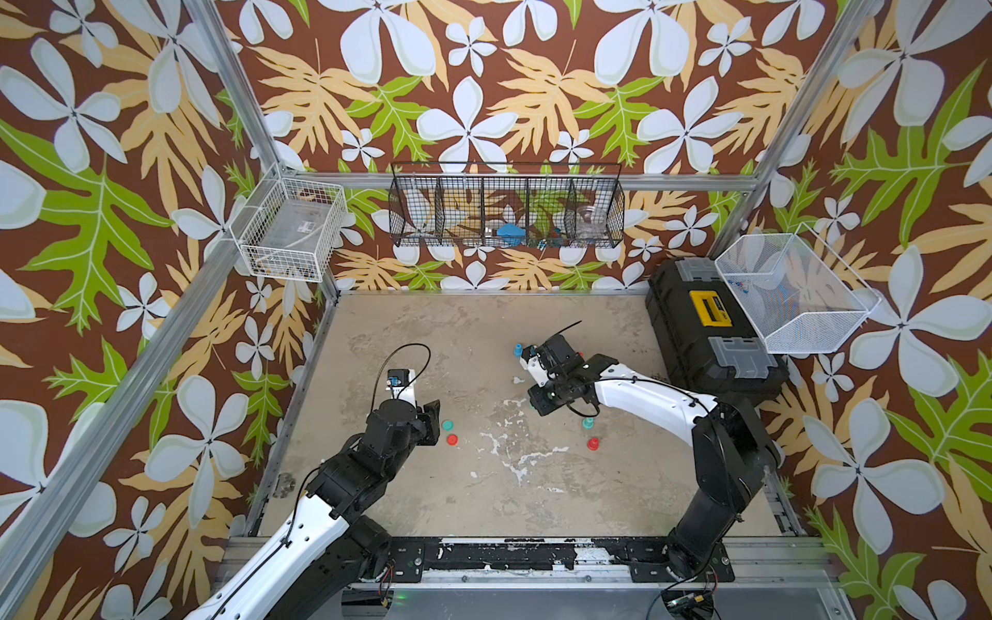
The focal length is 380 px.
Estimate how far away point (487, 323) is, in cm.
115.6
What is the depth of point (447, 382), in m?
1.027
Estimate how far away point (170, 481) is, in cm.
62.5
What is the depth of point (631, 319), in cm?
117.3
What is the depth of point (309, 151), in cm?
90.8
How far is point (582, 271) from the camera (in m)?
1.211
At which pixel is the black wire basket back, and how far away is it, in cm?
(513, 205), 100.5 cm
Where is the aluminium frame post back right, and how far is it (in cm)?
(780, 156), 88.4 cm
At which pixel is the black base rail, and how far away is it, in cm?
(406, 560), 75.8 cm
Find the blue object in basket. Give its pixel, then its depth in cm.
(511, 233), 96.5 cm
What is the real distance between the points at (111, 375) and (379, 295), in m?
0.776
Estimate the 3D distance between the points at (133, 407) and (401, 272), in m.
0.771
